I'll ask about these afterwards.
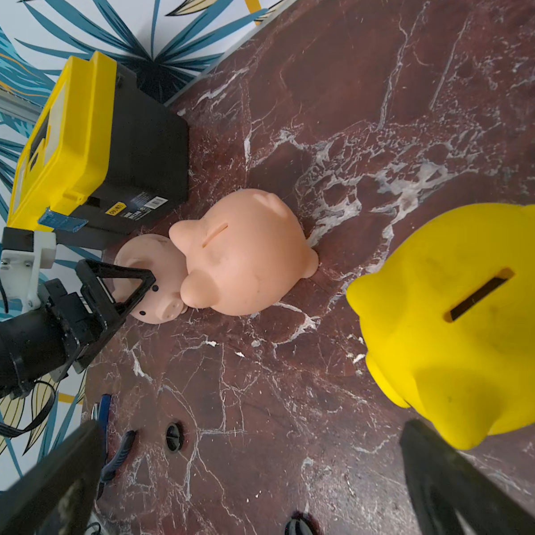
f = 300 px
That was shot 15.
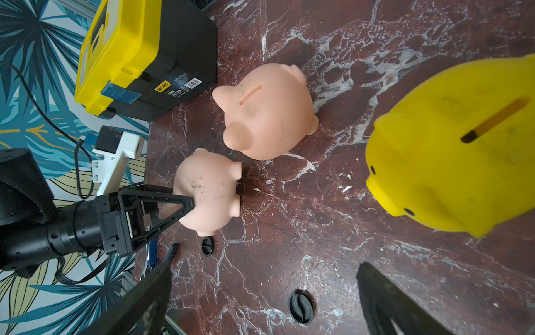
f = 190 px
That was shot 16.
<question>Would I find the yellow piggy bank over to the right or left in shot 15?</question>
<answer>right</answer>
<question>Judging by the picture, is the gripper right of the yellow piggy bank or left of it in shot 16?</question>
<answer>left</answer>
